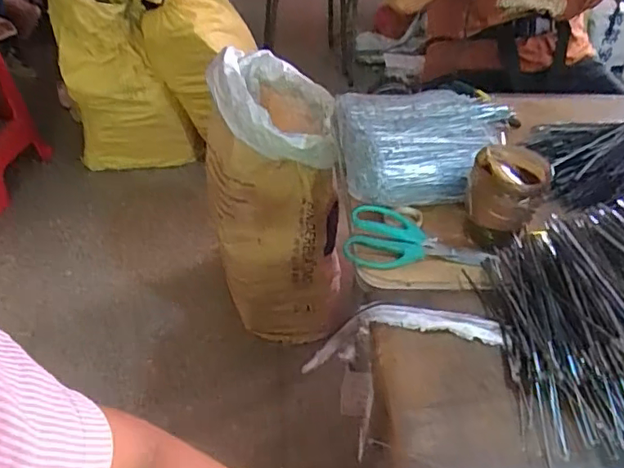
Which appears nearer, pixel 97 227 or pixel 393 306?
pixel 393 306

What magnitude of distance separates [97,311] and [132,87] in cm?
61.7

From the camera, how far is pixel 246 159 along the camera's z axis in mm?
1068

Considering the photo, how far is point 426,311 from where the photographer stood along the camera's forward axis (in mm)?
589

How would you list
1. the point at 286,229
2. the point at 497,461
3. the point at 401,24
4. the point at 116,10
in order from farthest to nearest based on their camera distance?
the point at 401,24, the point at 116,10, the point at 286,229, the point at 497,461

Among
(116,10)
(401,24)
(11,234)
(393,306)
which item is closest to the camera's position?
(393,306)

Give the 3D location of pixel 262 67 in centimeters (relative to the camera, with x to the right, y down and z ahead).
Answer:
(-10.6, -35.2, 119.6)

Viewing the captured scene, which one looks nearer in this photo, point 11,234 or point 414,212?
point 414,212

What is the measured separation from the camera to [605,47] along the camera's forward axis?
7.640 feet

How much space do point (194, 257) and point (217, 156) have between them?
16.91 inches

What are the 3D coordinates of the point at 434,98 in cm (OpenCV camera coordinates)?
(17.8, -19.6, 82.8)

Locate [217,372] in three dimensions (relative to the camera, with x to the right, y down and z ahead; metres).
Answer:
(-0.218, 0.317, 1.249)

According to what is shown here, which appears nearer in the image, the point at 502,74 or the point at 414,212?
the point at 414,212

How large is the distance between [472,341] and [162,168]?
136.2 centimetres

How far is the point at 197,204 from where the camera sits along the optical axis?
171.3 centimetres

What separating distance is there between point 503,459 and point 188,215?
1.321m

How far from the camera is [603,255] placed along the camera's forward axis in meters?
0.577

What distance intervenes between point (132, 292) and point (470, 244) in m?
0.986

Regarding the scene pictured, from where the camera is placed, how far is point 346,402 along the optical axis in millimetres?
1138

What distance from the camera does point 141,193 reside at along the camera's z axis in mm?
1773

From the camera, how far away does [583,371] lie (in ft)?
1.694

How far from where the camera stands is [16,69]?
2115 millimetres

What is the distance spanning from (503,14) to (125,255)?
3.546 ft
